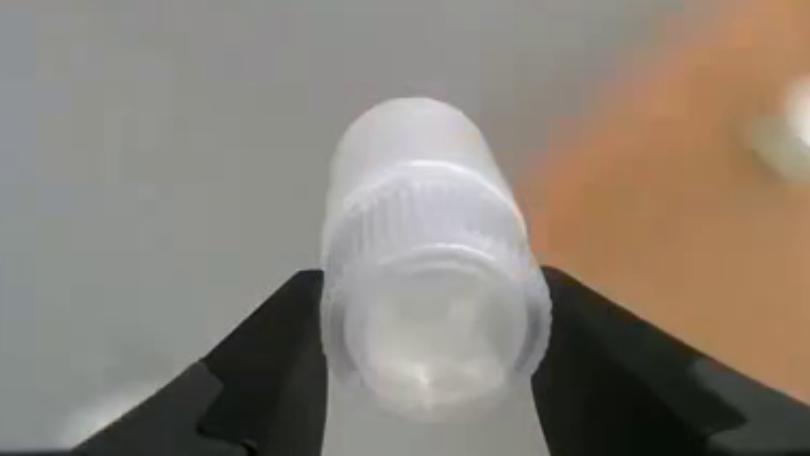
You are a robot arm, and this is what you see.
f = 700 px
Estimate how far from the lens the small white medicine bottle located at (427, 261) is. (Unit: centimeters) roughly 9.8 cm
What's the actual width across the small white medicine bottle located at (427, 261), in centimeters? roughly 3.2 cm
